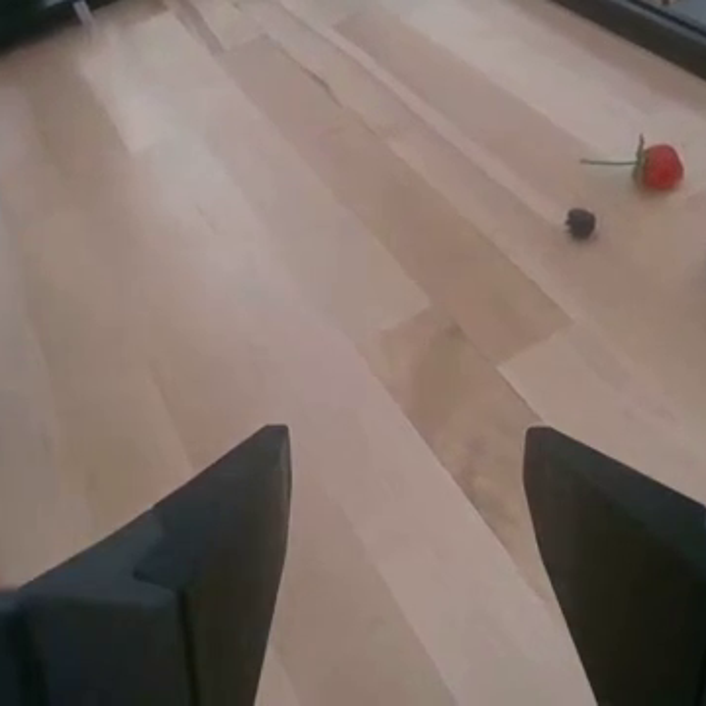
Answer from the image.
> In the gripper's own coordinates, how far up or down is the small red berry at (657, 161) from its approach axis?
1.2 in up
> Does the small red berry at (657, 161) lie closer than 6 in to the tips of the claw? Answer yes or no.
no
